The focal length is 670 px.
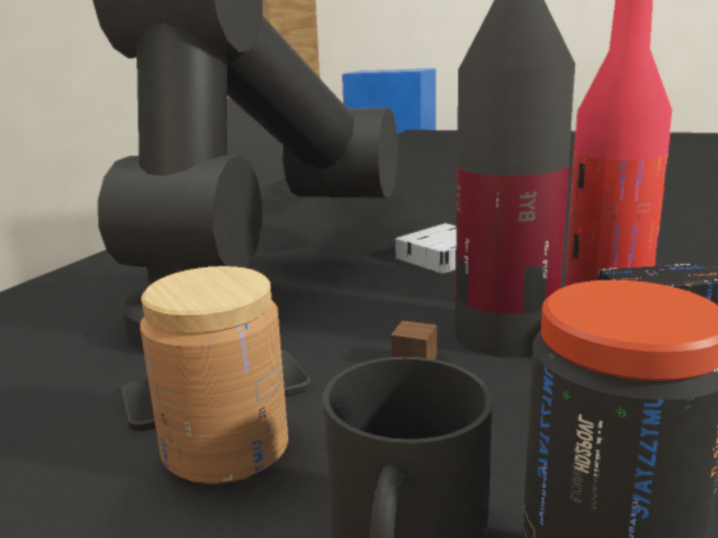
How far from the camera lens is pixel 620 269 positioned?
1.861 ft

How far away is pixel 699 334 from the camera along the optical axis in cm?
26.0

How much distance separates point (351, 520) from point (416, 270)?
47.2cm

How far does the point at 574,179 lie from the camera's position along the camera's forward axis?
0.628 m

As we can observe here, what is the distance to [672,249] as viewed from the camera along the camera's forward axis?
826 millimetres

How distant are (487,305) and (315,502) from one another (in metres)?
0.237

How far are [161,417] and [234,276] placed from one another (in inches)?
3.96

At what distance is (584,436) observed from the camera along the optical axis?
272 millimetres

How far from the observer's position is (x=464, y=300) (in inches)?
23.01

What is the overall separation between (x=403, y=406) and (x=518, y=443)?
11.0 cm

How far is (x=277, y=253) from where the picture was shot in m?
0.870

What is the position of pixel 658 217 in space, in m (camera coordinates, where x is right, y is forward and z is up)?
(0.263, 0.617, 0.045)

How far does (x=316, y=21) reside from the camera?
2.796m

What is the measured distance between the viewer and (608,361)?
260mm

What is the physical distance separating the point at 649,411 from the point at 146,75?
48.1 centimetres

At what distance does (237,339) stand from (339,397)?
0.231 ft

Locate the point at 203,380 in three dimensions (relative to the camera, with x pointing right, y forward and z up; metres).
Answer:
(-0.092, 0.392, -0.066)

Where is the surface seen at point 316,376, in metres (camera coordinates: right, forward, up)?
(-0.035, 0.554, -0.089)
